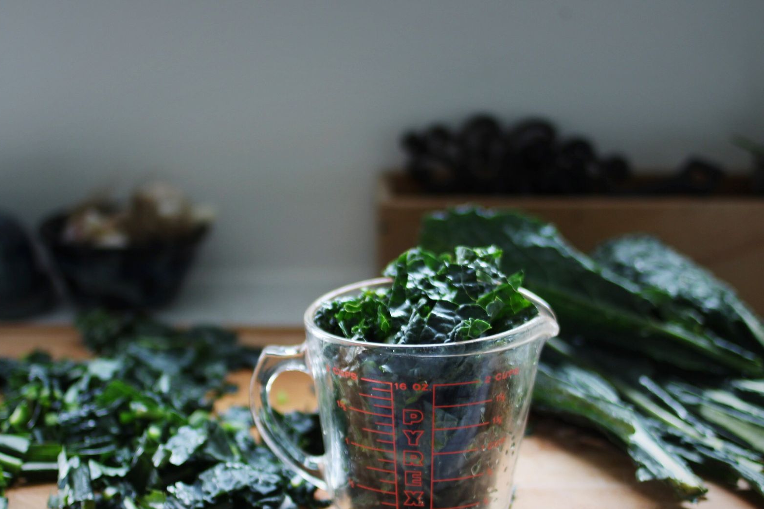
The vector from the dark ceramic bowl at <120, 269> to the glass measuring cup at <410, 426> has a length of 15.6 in.
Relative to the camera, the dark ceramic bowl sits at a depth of 37.9 in.
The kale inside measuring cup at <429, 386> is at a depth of 24.4 in.
